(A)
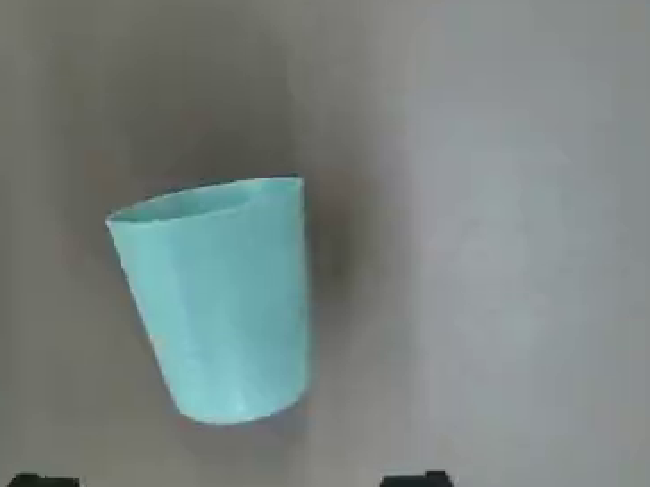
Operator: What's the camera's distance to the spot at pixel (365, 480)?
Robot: 30 cm.
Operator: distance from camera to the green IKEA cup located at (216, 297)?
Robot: 24 cm.
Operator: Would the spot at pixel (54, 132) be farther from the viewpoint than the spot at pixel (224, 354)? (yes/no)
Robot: Yes.
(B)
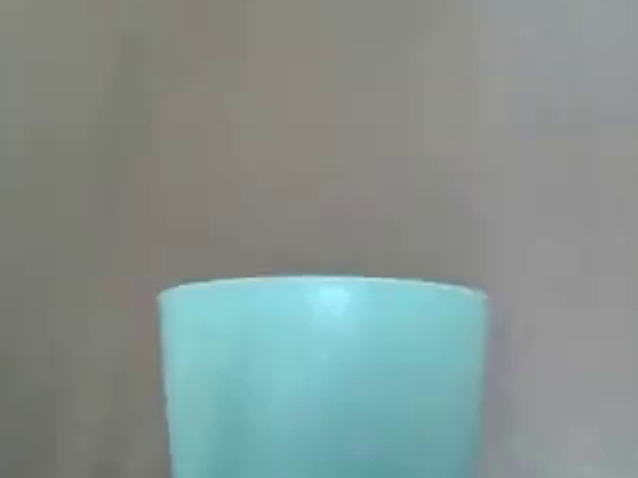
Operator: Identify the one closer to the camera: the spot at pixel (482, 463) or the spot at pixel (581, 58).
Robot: The spot at pixel (482, 463).
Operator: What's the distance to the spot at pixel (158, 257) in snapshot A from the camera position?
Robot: 23 cm.
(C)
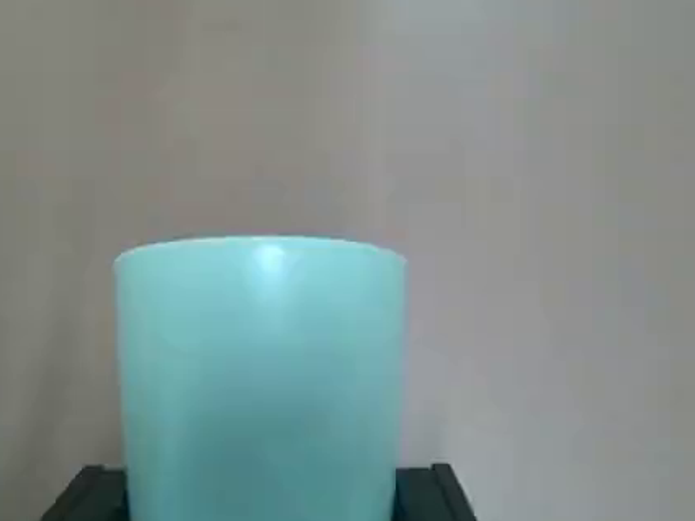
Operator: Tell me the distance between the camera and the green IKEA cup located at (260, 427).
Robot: 11 cm.
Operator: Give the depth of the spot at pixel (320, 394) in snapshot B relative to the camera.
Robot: 14 cm.
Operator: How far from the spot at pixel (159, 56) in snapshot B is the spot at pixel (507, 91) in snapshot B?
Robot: 11 cm.
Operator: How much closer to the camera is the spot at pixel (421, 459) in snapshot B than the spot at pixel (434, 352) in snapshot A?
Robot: 16 cm.
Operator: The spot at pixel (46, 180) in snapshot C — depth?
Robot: 23 cm.
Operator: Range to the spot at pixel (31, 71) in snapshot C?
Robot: 24 cm.
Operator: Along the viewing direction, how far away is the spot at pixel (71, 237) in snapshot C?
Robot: 22 cm.
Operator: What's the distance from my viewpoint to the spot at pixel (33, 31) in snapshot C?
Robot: 25 cm.
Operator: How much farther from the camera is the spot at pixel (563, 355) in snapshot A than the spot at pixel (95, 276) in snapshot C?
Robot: 7 cm.
